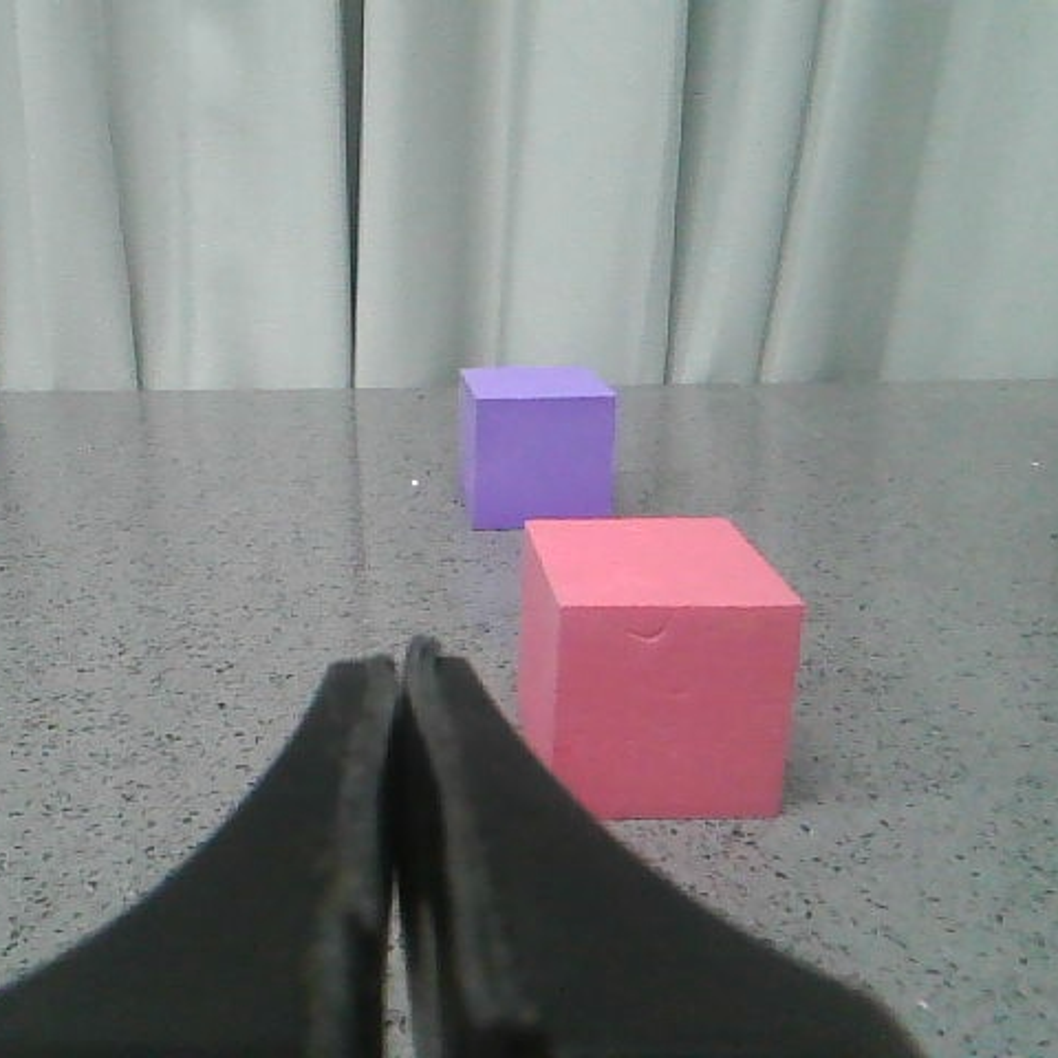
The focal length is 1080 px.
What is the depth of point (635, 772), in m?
0.27
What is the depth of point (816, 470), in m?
0.55
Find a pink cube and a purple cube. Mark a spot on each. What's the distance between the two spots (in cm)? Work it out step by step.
Pink cube: at (662, 629), depth ~ 26.1 cm
Purple cube: at (534, 424), depth ~ 45.7 cm
Offset in the image plane ~ 6.0 cm
Depth offset = 45.7 - 26.1 = 19.6 cm
Straight-line distance = sqrt(offset in the image plane**2 + depth offset**2) = sqrt(6.0**2 + 19.6**2) = 20.5 cm
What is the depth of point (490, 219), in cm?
71.2
